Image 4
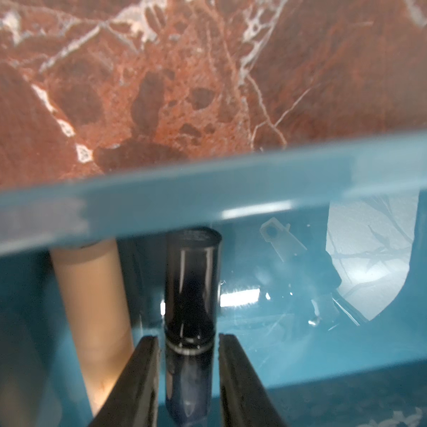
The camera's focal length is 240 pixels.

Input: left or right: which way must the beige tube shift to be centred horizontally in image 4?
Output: Right.
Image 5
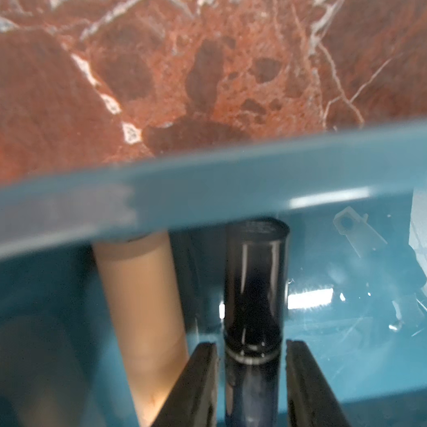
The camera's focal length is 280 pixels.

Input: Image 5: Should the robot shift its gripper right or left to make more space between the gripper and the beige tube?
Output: Right.
